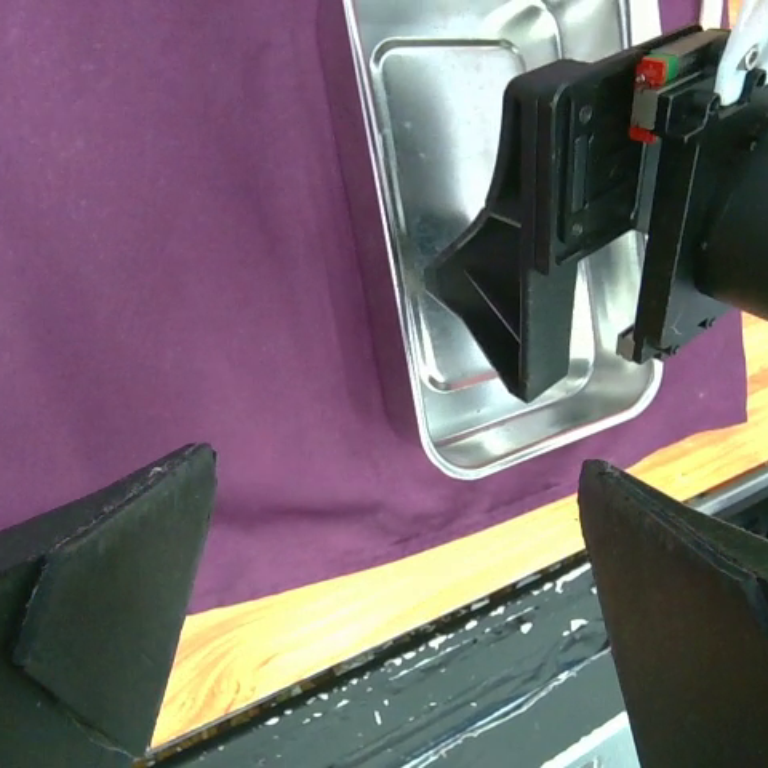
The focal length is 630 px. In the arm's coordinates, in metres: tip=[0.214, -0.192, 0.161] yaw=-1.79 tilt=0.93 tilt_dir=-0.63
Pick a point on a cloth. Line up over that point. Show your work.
Cloth: at (119, 280)
Where the gripper would land: (241, 414)
Error right in the picture ≈ -0.051 m
Error up in the picture ≈ 0.055 m
Picture right, in the arm's axes = (cos(yaw), sin(yaw)) = (cos(-1.79), sin(-1.79)) = (-0.217, -0.976)
Picture up, in the arm's axes = (-sin(yaw), cos(yaw)) = (0.976, -0.217)
Move = error right × picture right + error up × picture up = -0.051 × (-0.217, -0.976) + 0.055 × (0.976, -0.217) = (0.065, 0.038) m
New position = tip + move = (0.214, -0.192) + (0.065, 0.038) = (0.279, -0.154) m
Distance to move = √(0.065² + 0.038²) = 0.075 m
Lined up before the move (within 0.02 m)? 0.075 ≥ 0.02, so no
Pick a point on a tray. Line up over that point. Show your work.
Tray: at (436, 60)
Where the gripper would land: (241, 414)
Error right in the picture ≈ 0.093 m
Error up in the picture ≈ 0.176 m
Picture right, in the arm's axes = (cos(yaw), sin(yaw)) = (cos(-1.79), sin(-1.79)) = (-0.217, -0.976)
Picture up, in the arm's axes = (-sin(yaw), cos(yaw)) = (0.976, -0.217)
Move = error right × picture right + error up × picture up = 0.093 × (-0.217, -0.976) + 0.176 × (0.976, -0.217) = (0.152, -0.129) m
New position = tip + move = (0.214, -0.192) + (0.152, -0.129) = (0.366, -0.321) m
Distance to move = √(0.152² + (-0.129)²) = 0.199 m
Lined up before the move (within 0.02 m)? 0.199 ≥ 0.02, so no
